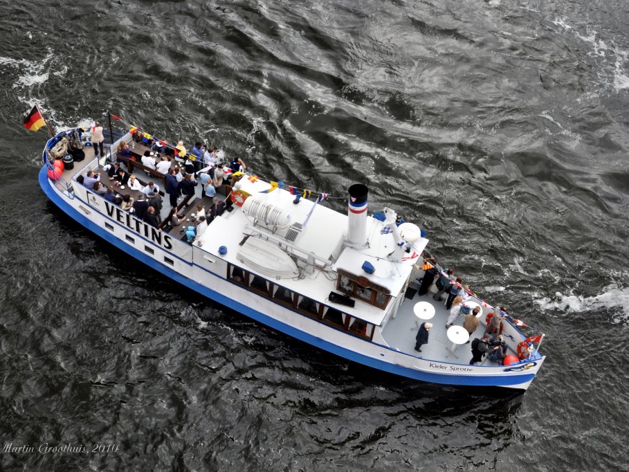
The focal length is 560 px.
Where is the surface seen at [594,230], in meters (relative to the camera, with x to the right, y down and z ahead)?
(14.70, -0.27, 29.50)

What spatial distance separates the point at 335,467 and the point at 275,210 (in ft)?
31.6

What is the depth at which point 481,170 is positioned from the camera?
3215 centimetres

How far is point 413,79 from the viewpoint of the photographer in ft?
123

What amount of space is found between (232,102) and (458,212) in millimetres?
15275

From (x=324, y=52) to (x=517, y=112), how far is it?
13586mm

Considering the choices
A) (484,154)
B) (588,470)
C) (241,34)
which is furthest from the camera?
(241,34)

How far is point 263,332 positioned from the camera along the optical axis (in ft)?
79.1

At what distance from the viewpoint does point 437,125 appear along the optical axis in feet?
114

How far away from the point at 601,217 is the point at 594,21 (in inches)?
830

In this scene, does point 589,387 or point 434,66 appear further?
point 434,66

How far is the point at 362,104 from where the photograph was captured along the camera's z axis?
35.6 metres

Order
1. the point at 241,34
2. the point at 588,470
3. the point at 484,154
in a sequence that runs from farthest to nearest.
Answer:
the point at 241,34 → the point at 484,154 → the point at 588,470

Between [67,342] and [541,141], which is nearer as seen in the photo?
[67,342]

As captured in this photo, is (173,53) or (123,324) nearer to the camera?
(123,324)

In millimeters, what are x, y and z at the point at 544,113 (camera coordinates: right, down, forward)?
(14694, -7810, 35920)

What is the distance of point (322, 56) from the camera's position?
38.9 meters

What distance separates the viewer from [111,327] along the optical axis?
77.8 ft

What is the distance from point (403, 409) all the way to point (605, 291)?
12035 mm

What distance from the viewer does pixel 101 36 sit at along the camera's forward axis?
38333 millimetres

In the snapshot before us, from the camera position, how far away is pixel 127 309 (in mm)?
24413

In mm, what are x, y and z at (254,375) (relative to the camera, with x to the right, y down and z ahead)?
(-2389, 5604, 22739)

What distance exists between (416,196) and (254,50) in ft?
54.3
